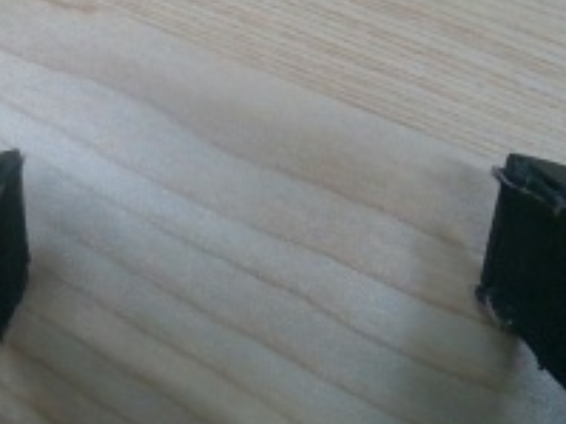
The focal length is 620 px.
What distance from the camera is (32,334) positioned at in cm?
9.6

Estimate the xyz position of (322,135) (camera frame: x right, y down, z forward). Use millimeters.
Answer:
(7, -15, 117)

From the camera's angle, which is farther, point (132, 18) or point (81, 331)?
point (132, 18)

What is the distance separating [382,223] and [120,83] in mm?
56

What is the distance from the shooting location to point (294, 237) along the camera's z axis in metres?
0.11

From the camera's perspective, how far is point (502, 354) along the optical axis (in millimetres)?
105

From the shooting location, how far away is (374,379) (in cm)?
10.0

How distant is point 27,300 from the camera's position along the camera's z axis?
9.7 cm

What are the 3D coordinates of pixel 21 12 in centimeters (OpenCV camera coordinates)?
(-5.5, -4.2, 12.1)

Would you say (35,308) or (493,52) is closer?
(35,308)

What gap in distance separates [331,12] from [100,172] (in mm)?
59

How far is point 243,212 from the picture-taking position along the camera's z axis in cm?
10.9

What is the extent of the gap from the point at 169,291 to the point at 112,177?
0.02 meters

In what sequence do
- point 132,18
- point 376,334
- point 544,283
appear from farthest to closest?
point 132,18 → point 376,334 → point 544,283

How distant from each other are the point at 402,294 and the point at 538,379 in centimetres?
2.3

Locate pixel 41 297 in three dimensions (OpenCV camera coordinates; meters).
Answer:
(-0.040, 0.014, 0.098)

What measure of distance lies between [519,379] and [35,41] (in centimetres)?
10.6

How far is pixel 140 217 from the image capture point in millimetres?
106

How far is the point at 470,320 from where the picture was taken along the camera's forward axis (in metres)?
0.11

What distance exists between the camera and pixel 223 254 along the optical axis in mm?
105

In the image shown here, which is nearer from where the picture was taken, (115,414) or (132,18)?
(115,414)

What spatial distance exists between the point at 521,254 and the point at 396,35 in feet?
0.20

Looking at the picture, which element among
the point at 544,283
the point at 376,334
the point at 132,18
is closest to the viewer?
the point at 544,283
